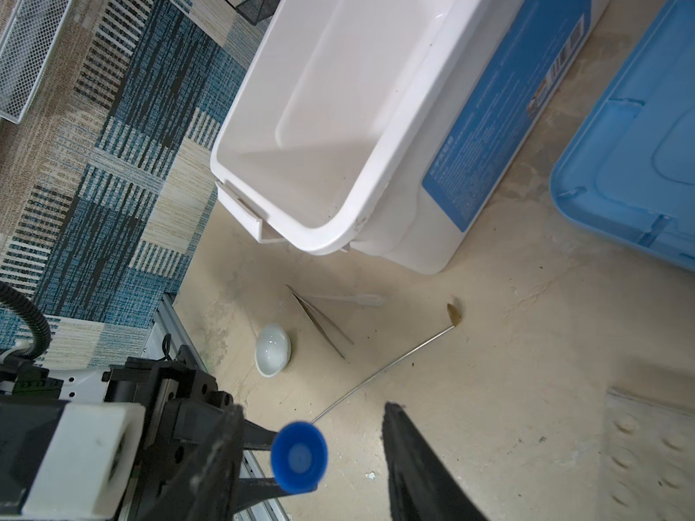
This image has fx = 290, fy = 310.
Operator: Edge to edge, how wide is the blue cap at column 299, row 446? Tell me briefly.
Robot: Something like 1.7 cm.
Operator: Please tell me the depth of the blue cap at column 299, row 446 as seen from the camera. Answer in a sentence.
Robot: The camera is 8.8 cm from the blue cap at column 299, row 446.
